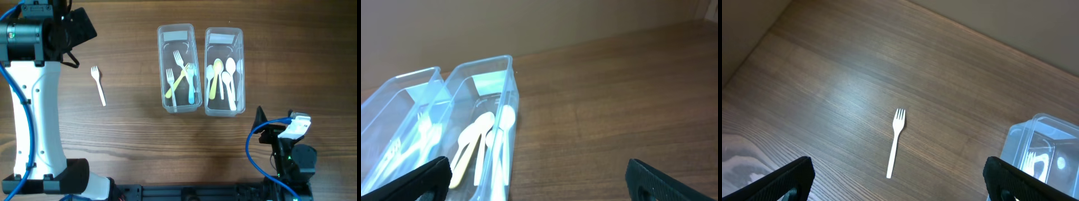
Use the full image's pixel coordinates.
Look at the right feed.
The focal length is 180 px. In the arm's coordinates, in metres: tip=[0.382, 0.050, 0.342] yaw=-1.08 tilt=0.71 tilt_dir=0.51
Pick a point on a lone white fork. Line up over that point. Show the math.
Lone white fork: at (894, 143)
Going straight down, the gripper lands at: (902, 151)
Gap right in the picture ~ -0.019 m
Gap up in the picture ~ 0.019 m
Picture right, in the arm's axes = (cos(yaw), sin(yaw)) = (cos(-1.08), sin(-1.08)) = (0.471, -0.882)
Picture up, in the arm's axes = (-sin(yaw), cos(yaw)) = (0.882, 0.471)
Move = gap right * picture right + gap up * picture up = -0.019 * (0.471, -0.882) + 0.019 * (0.882, 0.471) = (0.008, 0.026) m
Target = tip + move = (0.382, 0.050) + (0.008, 0.026) = (0.390, 0.076) m
Distance to move = sqrt(0.008**2 + 0.026**2) = 0.027 m
Already lined up (within 0.02 m)? 0.027 >= 0.02, so no
